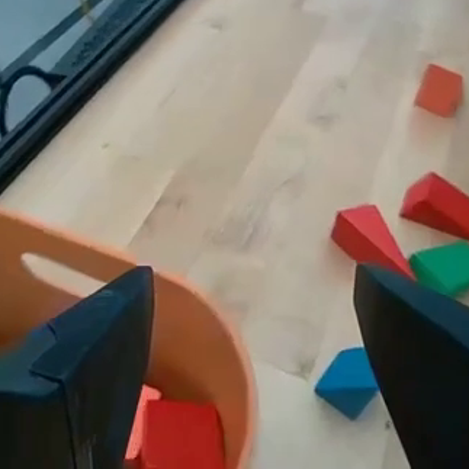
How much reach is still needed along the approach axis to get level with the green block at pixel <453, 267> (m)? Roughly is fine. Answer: 0.16 meters
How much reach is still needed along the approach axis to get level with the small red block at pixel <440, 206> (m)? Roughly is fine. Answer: 0.20 meters
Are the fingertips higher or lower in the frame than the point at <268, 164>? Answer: lower
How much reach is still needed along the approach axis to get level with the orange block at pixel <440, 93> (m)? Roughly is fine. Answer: 0.30 meters
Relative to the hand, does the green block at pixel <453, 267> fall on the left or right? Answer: right
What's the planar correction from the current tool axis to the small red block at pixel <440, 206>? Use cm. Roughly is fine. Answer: 15 centimeters to the right / 5 centimeters down
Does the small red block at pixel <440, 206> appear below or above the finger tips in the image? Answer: above
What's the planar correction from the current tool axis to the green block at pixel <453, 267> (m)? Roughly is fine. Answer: 0.14 meters to the right / 0.08 meters down
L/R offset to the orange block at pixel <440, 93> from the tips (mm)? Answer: 180 millimeters to the right
